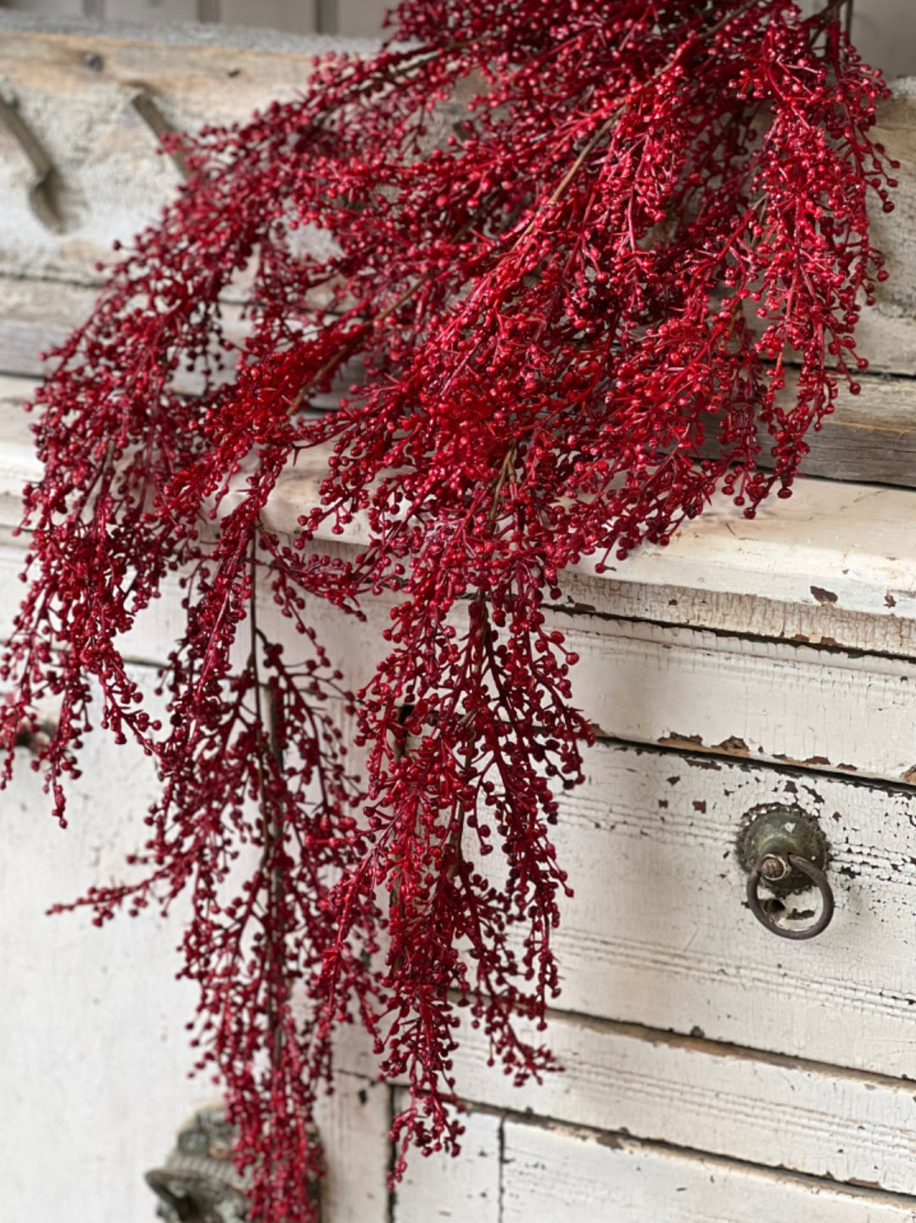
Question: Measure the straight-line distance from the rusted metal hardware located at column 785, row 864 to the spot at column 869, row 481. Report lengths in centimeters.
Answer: 19.6 cm.

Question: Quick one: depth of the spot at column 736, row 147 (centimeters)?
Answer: 102.0 cm.

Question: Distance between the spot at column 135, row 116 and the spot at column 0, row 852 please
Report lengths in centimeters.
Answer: 41.4 cm.

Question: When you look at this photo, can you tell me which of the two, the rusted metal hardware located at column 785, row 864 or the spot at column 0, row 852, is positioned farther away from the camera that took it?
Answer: The spot at column 0, row 852.

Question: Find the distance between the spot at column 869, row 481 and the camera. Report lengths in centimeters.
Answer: 104.4 cm.

